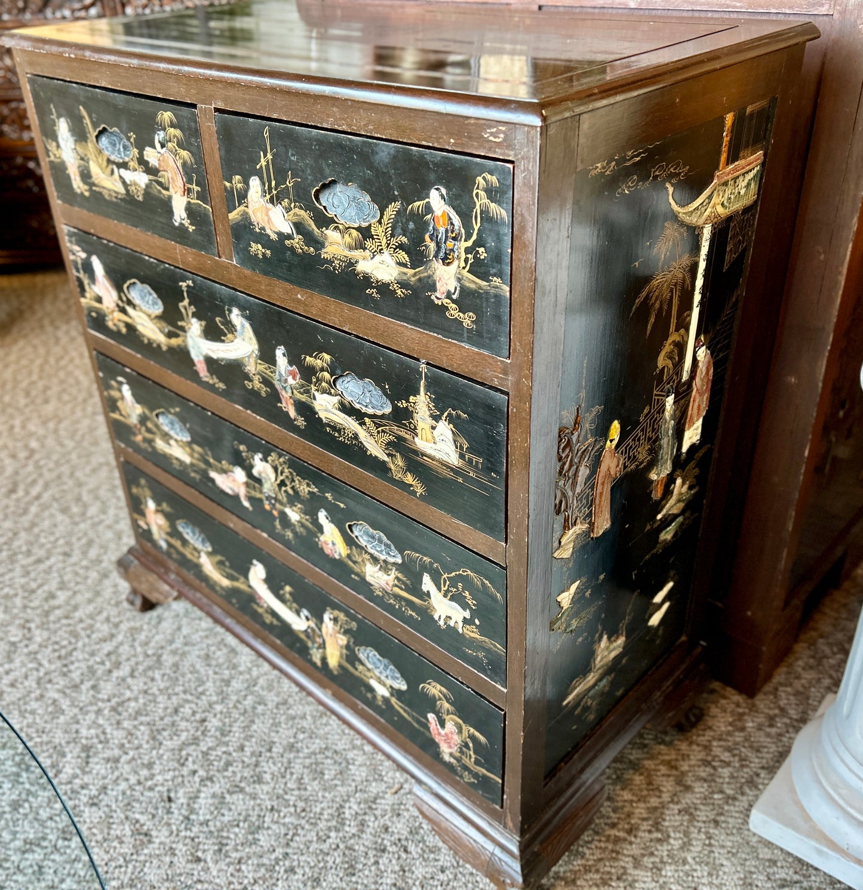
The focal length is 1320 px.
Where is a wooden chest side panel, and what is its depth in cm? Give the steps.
Pixel: (642, 404)
Edge pixels: (551, 767), (696, 126)
Size in the image = sqrt((696 - 551)^2 + (767 - 126)^2) = 657 px
True size ≈ 69.0 cm
Distance from the camera = focal length * true size / size in the image = 1320 * 69.0 / 657 = 138.6 cm
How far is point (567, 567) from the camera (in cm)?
139.5
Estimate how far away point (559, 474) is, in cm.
130.7
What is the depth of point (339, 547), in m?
1.569
